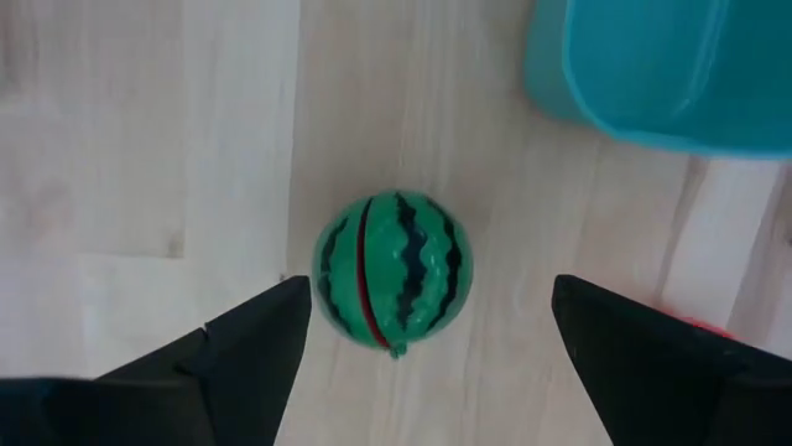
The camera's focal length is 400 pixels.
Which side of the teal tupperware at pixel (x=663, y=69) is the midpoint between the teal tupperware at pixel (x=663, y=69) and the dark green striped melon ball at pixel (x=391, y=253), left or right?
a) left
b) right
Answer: a
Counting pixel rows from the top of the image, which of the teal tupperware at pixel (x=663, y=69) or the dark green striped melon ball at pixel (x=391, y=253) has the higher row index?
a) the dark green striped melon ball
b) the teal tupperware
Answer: a
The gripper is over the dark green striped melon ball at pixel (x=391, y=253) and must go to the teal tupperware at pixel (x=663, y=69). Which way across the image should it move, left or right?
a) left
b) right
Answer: b
